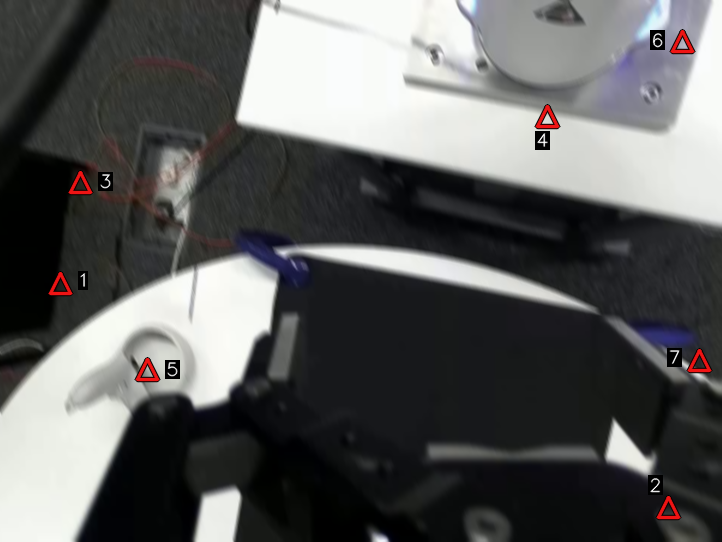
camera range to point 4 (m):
0.533
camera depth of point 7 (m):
1.171
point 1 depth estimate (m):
1.527
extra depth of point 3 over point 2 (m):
1.429
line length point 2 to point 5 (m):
0.639
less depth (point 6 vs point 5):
point 6
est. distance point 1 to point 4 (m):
1.496
